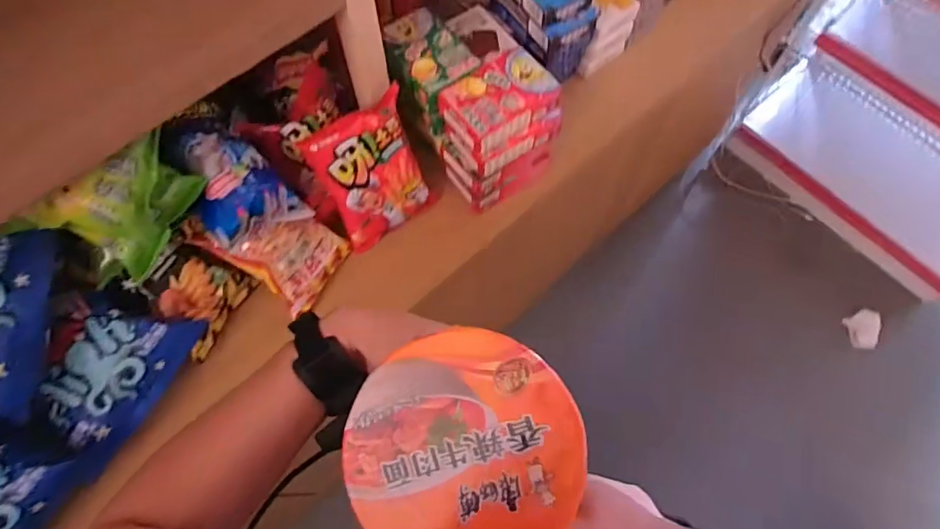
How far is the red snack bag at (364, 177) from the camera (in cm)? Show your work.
Edges: (347, 114), (406, 221)
Real span ≈ 16.7 cm
Span in pixels = √((406 - 347)² + (221 - 114)²) = 122 px
Focal length ≈ 550 px
Depth = focal length · real span / span in pixels = 550 · 16.7 / 122 = 75.3 cm
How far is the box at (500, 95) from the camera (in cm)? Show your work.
Edges: (463, 131), (547, 70)
Real span ≈ 13.7 cm
Span in pixels = √((547 - 463)² + (131 - 70)²) = 104 px
Depth = focal length · real span / span in pixels = 550 · 13.7 / 104 = 72.5 cm
